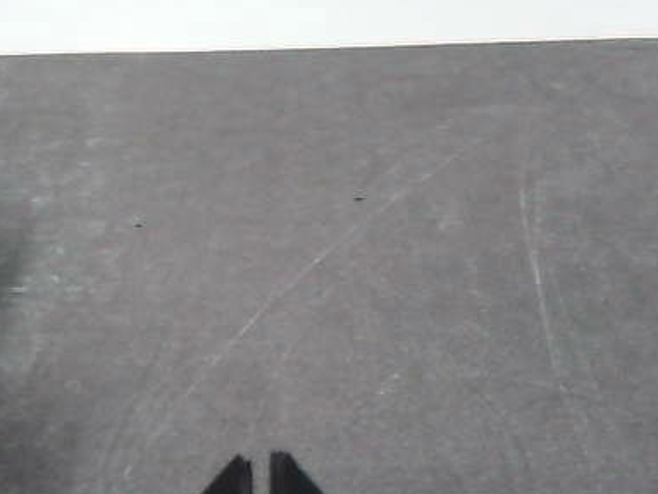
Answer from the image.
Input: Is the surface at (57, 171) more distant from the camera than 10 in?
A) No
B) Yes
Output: B
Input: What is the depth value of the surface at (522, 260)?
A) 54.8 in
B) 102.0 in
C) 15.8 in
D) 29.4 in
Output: C
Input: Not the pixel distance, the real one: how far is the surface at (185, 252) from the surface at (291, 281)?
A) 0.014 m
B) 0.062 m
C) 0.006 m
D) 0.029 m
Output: B
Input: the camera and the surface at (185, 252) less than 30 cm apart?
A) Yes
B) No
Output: B
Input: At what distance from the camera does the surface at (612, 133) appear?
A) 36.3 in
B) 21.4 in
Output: B
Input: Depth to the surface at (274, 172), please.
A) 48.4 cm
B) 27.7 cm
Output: A
